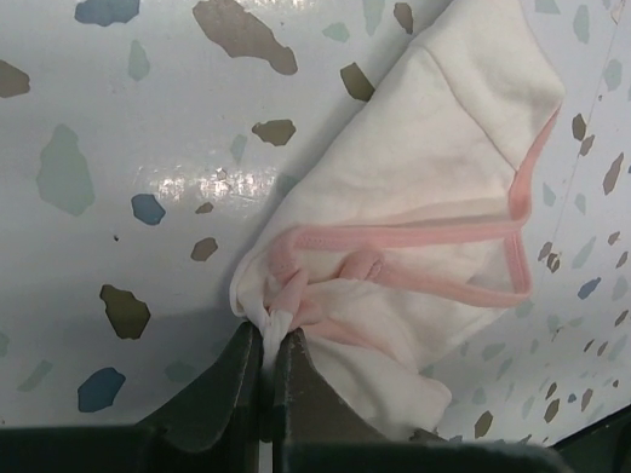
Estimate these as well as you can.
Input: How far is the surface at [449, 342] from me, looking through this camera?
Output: 0.187 m
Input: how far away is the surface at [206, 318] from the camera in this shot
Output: 0.145 m
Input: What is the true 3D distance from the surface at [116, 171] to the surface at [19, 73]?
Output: 0.029 m
